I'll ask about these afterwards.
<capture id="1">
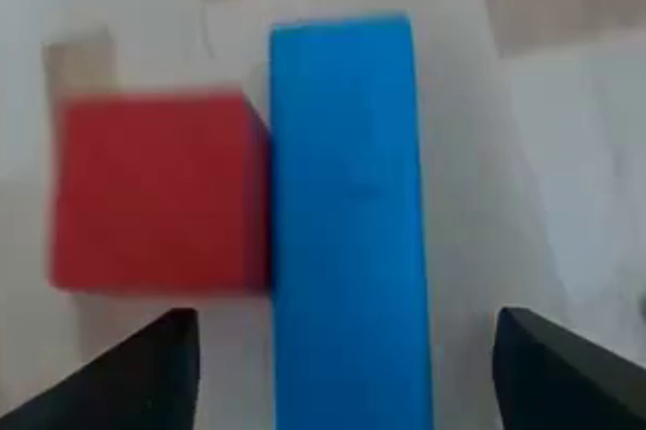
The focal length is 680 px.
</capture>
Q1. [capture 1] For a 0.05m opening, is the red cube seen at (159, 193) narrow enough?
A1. Yes

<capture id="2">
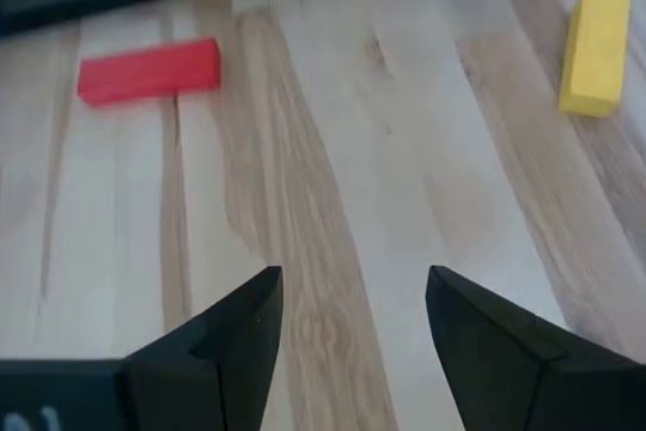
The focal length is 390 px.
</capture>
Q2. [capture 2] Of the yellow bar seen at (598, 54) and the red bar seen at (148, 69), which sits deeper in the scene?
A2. The red bar

